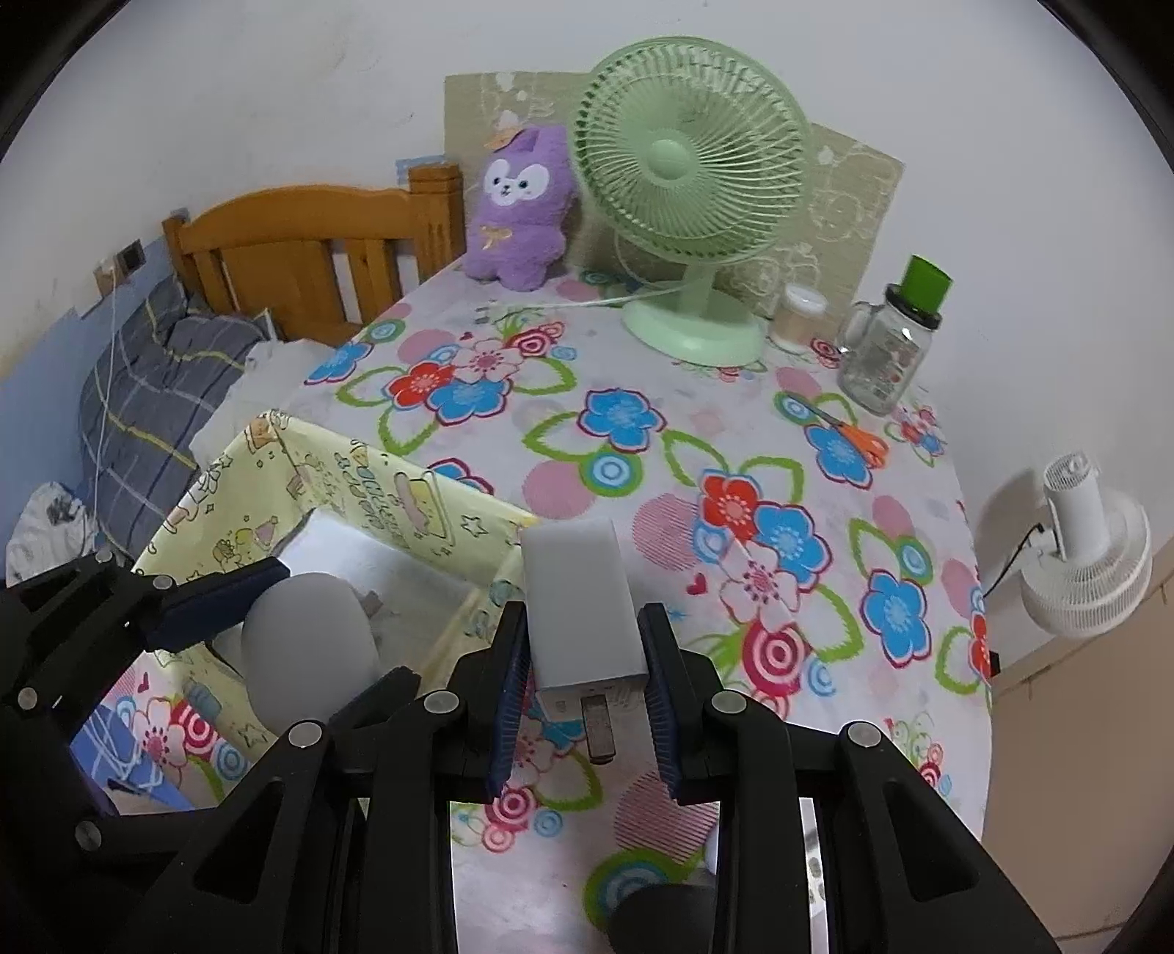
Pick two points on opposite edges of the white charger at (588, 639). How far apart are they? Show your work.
True size ≈ 2.5 cm
Edge pixels: (530, 651), (638, 630)
Apparent size = √((638 − 530)² + (651 − 630)²) = 110 px
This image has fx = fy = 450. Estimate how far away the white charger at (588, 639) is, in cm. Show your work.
Depth = focal length × true size ÷ apparent size = 450 × 2.5 ÷ 110 = 10.2 cm
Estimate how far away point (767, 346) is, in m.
0.490
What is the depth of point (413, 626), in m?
0.250
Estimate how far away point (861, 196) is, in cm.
36.9
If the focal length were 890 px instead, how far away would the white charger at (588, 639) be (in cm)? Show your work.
Depth = focal length × true size ÷ apparent size = 890 × 2.5 ÷ 110 = 20.2 cm
